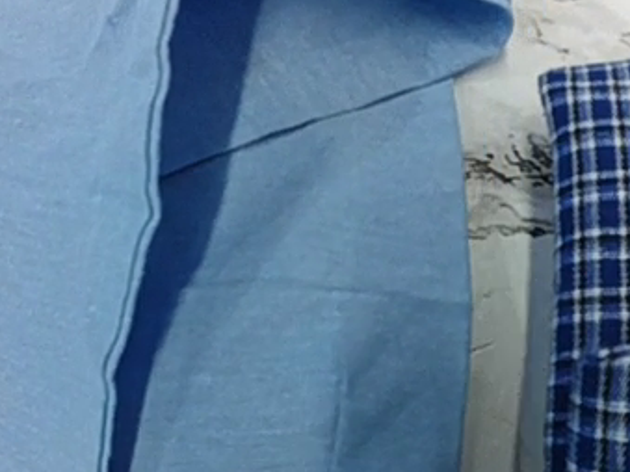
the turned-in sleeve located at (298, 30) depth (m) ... 0.141
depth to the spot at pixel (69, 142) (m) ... 0.143
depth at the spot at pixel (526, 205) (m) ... 0.128
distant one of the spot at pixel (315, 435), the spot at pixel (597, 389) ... spot at pixel (315, 435)
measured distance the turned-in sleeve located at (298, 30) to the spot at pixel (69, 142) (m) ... 0.059
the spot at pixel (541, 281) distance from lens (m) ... 0.124
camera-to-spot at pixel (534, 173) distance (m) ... 0.129
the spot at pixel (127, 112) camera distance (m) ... 0.140
